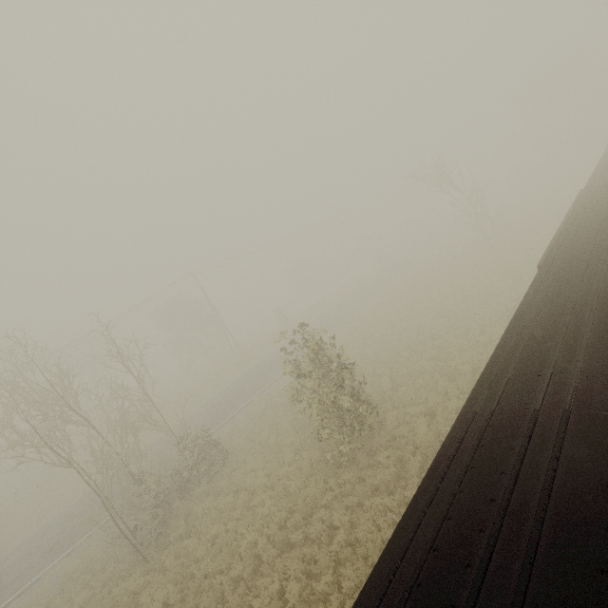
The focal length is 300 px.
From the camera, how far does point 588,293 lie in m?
5.21

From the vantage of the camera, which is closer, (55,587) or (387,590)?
(387,590)

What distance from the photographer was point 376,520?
964 cm

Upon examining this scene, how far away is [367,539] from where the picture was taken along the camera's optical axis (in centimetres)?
925

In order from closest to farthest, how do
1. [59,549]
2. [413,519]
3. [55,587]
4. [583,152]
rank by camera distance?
1. [413,519]
2. [55,587]
3. [59,549]
4. [583,152]

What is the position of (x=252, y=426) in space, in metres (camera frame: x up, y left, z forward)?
(-7.87, 3.34, 19.61)

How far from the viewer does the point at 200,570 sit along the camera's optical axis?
11.0 metres

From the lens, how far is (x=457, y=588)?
2.50 meters

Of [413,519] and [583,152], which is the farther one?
[583,152]

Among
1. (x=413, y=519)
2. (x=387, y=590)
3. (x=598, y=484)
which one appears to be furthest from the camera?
(x=413, y=519)

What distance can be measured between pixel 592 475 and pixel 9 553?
31.3 meters

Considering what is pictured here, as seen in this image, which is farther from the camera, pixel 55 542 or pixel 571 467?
pixel 55 542

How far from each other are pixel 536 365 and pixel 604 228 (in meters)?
5.47

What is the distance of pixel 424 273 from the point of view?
32531 mm

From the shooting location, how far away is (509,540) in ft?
8.51

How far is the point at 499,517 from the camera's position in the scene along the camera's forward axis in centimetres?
278

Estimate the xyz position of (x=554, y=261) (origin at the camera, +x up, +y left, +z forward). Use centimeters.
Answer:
(101, -600, 729)
